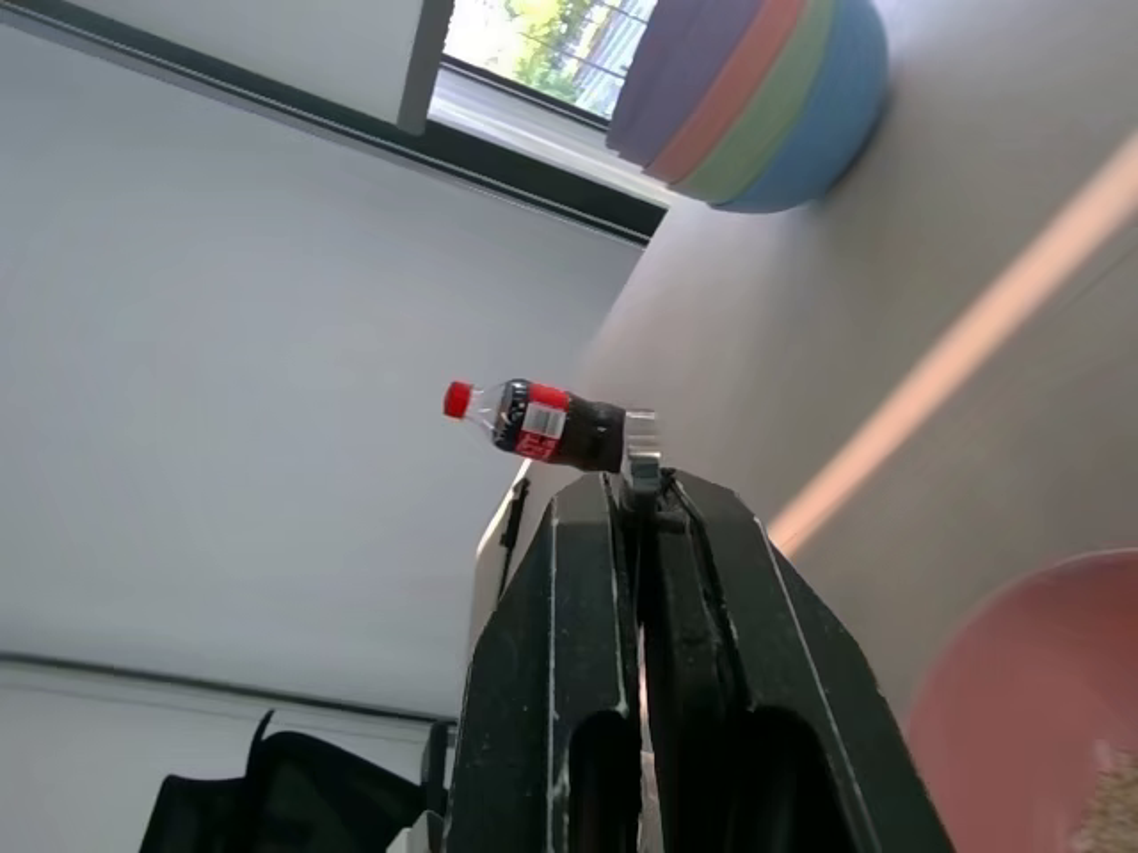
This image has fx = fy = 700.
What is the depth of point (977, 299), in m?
0.256
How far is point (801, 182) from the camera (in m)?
0.348
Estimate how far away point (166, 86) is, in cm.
81.9
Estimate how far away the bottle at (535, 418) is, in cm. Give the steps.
True size ≈ 5.3 cm
Opposite edges: (526, 455), (544, 386)
Apparent size = √((544 - 526)² + (455 - 386)²) = 71 px
Depth = focal length · true size / apparent size = 700 · 5.3 / 71 = 52.3 cm
